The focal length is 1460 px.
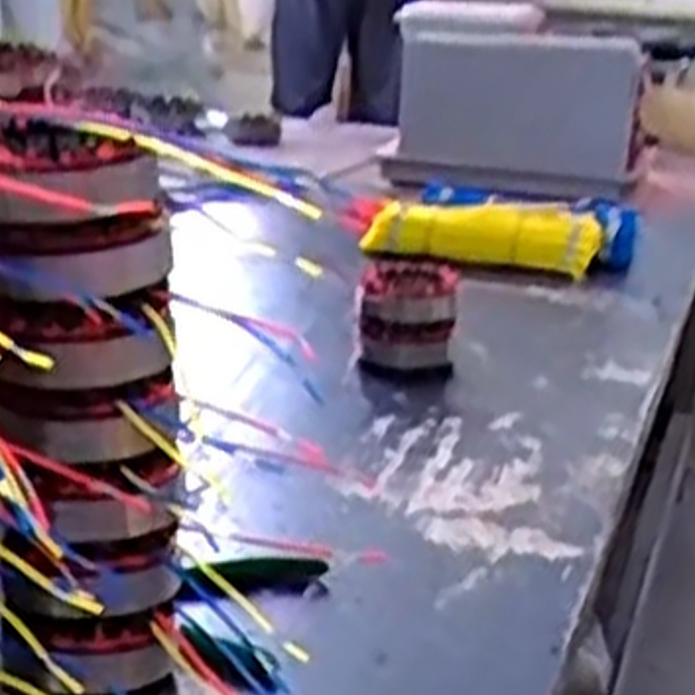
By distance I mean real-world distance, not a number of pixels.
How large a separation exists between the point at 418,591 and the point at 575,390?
0.415 meters

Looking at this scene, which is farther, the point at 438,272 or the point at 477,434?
the point at 438,272

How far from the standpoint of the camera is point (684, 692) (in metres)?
1.734

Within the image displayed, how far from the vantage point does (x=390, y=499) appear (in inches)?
38.35

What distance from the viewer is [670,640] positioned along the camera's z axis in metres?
1.790

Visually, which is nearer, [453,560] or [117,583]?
[117,583]

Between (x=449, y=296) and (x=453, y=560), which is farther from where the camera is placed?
(x=449, y=296)

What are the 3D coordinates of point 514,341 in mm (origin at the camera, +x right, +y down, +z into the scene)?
(149, -5, 1315)

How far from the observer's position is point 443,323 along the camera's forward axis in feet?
3.963

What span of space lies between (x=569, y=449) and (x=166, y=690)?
17.12 inches

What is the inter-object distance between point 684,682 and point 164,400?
4.100 ft

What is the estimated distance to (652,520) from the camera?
189.9 centimetres

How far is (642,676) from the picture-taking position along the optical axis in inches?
68.29

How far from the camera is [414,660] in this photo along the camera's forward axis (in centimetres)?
75.8

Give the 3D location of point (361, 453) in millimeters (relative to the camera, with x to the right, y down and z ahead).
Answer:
(10, 76, 1043)

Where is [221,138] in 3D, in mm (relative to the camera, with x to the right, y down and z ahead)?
(-186, -306, 2191)

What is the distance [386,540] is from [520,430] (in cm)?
22.7

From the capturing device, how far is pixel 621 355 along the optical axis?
1292 millimetres

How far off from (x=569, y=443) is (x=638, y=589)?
2.538ft

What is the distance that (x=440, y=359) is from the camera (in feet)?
3.999

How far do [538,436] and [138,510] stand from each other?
0.482 metres

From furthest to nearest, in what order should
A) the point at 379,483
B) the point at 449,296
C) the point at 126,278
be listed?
the point at 449,296 → the point at 379,483 → the point at 126,278

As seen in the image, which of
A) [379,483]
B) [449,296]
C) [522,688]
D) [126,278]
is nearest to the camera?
[126,278]
